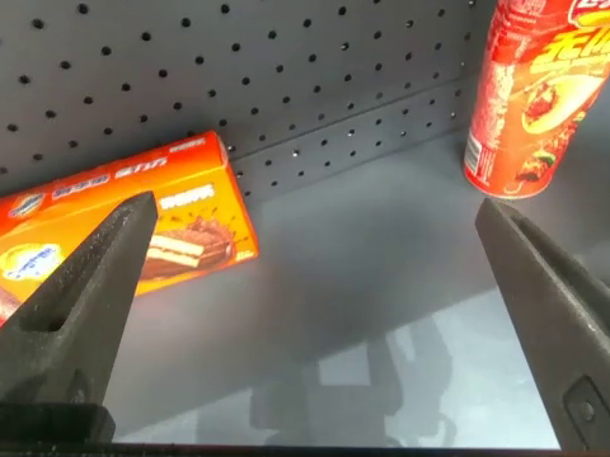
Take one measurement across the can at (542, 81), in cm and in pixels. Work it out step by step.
Real span ≈ 8.0 cm
Edge pixels: (487, 49), (588, 108)
Span in pixels = √((588 - 487)² + (108 - 49)²) = 117 px
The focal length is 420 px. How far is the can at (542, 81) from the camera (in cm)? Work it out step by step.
Depth = focal length × real span / span in pixels = 420 × 8.0 / 117 = 28.7 cm
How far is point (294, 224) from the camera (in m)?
0.371
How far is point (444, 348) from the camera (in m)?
0.288
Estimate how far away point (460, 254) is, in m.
0.330
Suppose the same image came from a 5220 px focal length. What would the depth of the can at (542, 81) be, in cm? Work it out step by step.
Depth = focal length × real span / span in pixels = 5220 × 8.0 / 117 = 356.9 cm
